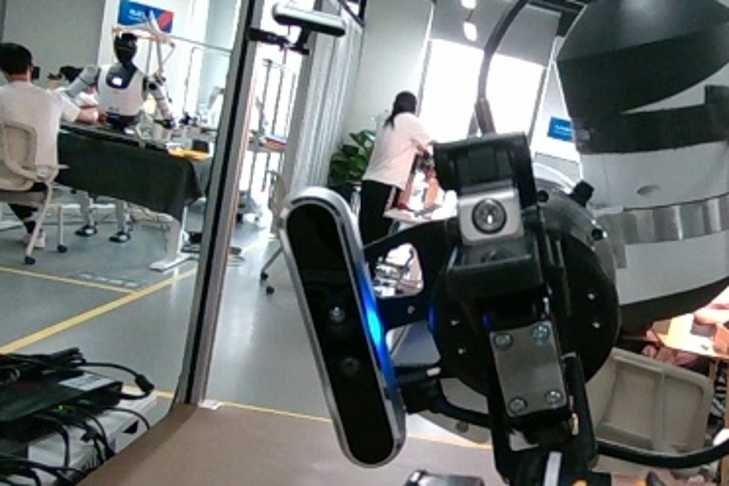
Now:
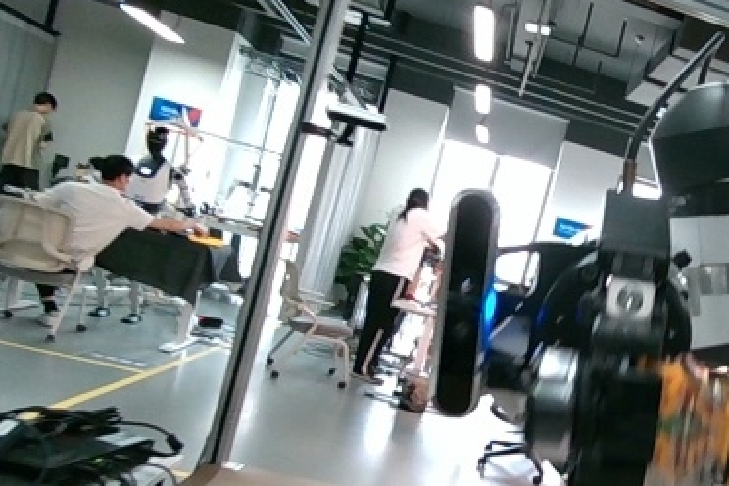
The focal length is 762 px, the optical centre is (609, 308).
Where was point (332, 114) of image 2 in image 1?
[280, 19]
